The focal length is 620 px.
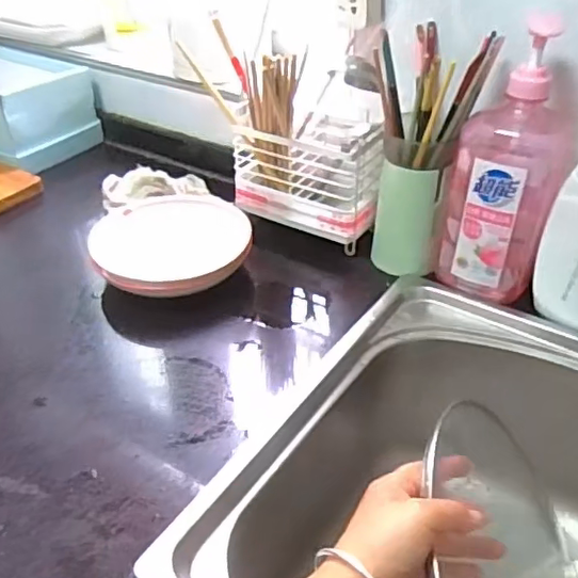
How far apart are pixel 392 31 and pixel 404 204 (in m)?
0.17

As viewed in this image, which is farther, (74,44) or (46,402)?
(74,44)

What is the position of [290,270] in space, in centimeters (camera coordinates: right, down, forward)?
(0.1, -2.0, 70.4)

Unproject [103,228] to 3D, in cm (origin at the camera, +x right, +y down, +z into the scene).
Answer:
(-20.4, -6.6, 68.2)

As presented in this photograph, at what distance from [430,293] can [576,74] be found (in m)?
0.23

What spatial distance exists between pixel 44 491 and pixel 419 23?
540 millimetres

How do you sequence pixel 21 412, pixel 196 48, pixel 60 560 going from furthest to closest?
pixel 196 48 → pixel 21 412 → pixel 60 560

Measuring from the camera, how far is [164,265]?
0.66m

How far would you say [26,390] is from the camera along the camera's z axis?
550mm

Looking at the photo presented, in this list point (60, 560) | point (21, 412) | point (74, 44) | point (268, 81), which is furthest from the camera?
point (74, 44)

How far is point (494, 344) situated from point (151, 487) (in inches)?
13.84

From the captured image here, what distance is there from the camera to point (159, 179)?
785 mm

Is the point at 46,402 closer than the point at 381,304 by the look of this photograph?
Yes

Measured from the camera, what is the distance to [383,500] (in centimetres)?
40.0

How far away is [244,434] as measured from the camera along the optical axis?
538 mm

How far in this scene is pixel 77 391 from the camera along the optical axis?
1.808ft

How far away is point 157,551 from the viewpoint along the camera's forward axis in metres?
0.43

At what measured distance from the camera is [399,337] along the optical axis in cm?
62.5

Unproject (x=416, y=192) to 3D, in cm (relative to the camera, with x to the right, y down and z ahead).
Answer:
(12.9, -9.7, 64.8)

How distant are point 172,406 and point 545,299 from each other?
14.62 inches

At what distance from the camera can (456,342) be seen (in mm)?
617

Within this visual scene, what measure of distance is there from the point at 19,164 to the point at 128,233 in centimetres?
26.4

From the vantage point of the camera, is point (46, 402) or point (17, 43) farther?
point (17, 43)
